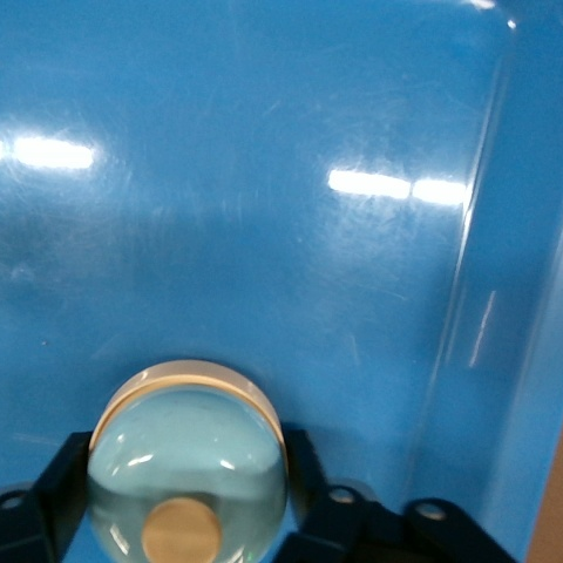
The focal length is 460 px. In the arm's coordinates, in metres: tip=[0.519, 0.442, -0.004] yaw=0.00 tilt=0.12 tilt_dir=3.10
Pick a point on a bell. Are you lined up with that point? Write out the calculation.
Bell: pixel (188, 465)
Where the gripper would land: (188, 448)
Offset right in the picture ≈ 0.008 m
Offset up in the picture ≈ 0.016 m (measured parallel to the ground, though from here the point appears below the landing spot)
Picture right, in the arm's axes = (cos(yaw), sin(yaw)) = (cos(0.00), sin(0.00)) = (1.000, 0.000)
Picture up, in the arm's axes = (-sin(yaw), cos(yaw)) = (0.000, 1.000)
Move = offset right × picture right + offset up × picture up = 0.008 × (1.000, 0.000) + 0.016 × (0.000, 1.000) = (0.008, 0.016) m
New position = tip + move = (0.519, 0.442) + (0.008, 0.016) = (0.527, 0.458) m
Length of the move = √(0.008² + 0.016²) = 0.018 m
Lined up (within 0.02 m)? 0.018 < 0.02, so yes
